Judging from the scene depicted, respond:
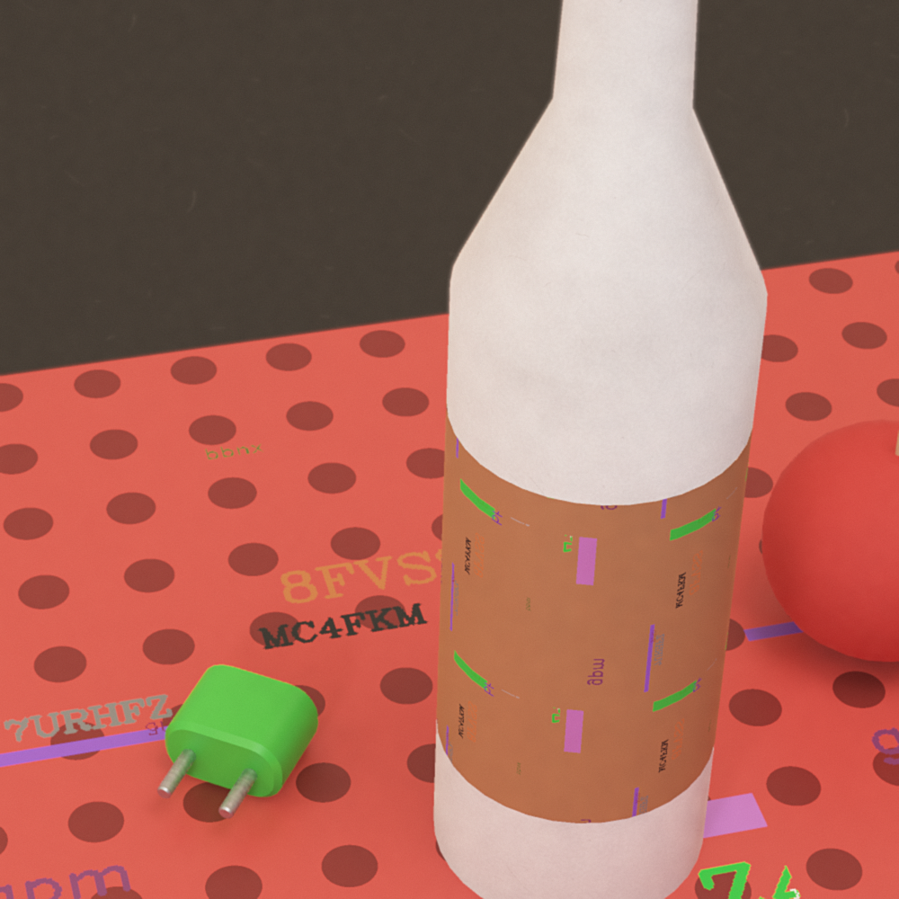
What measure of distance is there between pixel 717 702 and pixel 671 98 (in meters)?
0.191

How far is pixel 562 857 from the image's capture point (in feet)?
2.468

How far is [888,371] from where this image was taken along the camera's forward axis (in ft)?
3.154

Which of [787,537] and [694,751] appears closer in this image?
[694,751]

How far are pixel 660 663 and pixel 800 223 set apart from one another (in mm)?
1952

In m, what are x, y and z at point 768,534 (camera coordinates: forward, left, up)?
(0.835, -0.094, -0.025)

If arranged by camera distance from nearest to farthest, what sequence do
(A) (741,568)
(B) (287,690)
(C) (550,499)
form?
(C) (550,499) → (B) (287,690) → (A) (741,568)

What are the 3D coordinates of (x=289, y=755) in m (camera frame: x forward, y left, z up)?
(0.795, 0.045, -0.086)

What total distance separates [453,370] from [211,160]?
79.81 inches

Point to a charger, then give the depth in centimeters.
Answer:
(239, 734), 79.0 centimeters

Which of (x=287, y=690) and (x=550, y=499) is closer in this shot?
(x=550, y=499)

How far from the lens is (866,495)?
2.665ft

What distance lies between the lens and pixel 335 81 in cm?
279.5

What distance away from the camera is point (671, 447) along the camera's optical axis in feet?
2.184

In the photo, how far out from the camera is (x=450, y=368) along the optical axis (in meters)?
0.687

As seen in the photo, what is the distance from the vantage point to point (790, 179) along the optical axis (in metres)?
2.682

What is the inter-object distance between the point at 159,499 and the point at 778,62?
202.8 cm

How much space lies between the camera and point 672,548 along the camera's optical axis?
0.688 metres
